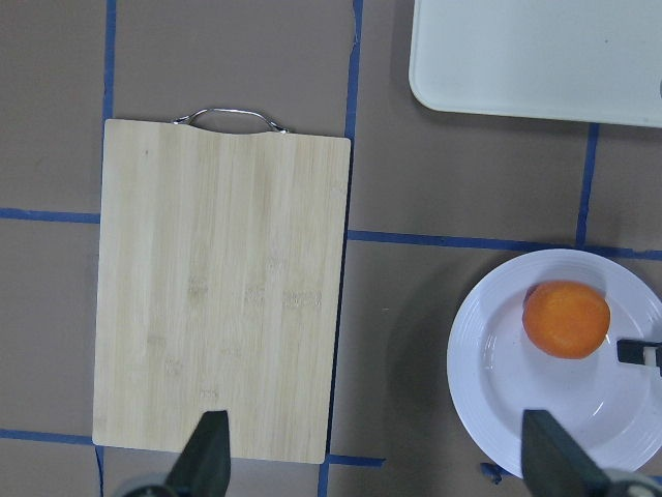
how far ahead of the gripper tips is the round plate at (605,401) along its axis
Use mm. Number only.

319

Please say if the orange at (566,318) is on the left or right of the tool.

right

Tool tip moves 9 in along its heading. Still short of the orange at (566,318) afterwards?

Yes.

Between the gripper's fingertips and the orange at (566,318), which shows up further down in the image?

The gripper's fingertips.

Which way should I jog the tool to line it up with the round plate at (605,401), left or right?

right

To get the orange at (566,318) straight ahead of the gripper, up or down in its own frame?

down

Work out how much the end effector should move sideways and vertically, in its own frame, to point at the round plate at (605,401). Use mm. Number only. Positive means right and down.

[268, 133]

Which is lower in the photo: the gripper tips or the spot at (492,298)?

The gripper tips.

